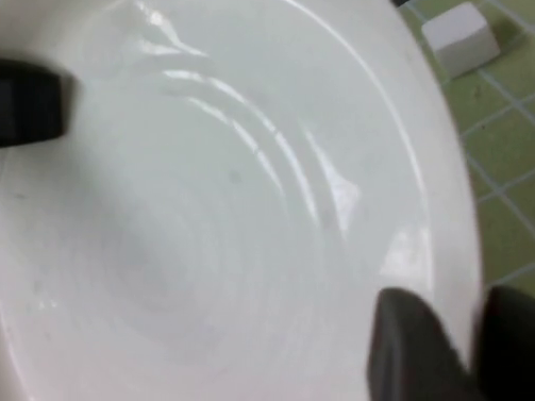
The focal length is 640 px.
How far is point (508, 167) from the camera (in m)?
0.33
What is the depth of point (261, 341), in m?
0.16
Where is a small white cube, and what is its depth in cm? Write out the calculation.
Location: (461, 38)
Endpoints: (446, 11), (475, 68)
Apparent span = √((475 − 446)² + (68 − 11)²) = 64 px
Physical span ≈ 3.6 cm
Depth = focal length × physical span ÷ apparent span = 640 × 3.6 ÷ 64 = 36.0 cm
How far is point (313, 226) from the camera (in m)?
0.16
